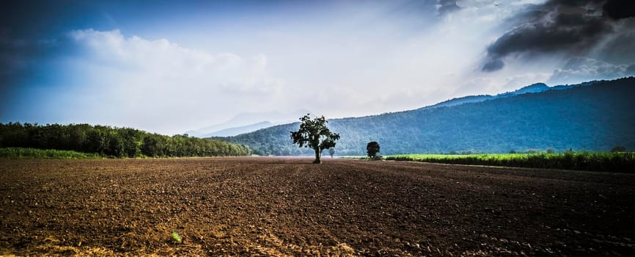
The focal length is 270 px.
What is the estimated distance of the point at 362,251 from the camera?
577 cm

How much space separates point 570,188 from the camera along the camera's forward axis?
48.2ft

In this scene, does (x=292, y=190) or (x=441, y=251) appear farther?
(x=292, y=190)

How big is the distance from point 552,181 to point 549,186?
3.81 m

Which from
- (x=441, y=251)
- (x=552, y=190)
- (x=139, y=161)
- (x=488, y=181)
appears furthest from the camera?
(x=139, y=161)

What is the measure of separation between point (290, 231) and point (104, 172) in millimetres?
20503

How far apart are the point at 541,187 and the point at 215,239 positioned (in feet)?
56.3

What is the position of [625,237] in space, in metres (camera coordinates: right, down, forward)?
(7.42, 2.62, 6.57)

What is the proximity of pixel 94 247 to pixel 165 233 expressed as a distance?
136 centimetres

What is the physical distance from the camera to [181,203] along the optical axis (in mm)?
10492

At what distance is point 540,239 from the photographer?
6.46 meters

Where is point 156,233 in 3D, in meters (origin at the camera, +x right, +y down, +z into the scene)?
(-4.01, 2.62, 6.80)

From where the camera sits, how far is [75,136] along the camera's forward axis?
45.9 metres

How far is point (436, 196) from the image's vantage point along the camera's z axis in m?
12.5

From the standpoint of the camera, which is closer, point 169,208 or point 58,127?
point 169,208

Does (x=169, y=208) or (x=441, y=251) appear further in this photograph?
(x=169, y=208)

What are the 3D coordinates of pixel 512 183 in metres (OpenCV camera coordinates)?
(12.42, 3.49, 17.42)

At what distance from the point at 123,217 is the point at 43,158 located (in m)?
42.3

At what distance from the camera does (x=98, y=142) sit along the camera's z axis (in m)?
47.9

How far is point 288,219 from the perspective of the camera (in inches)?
329

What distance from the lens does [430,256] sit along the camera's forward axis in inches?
215

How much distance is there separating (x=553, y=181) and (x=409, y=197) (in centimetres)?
1290

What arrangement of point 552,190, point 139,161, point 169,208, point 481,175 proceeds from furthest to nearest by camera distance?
point 139,161 → point 481,175 → point 552,190 → point 169,208
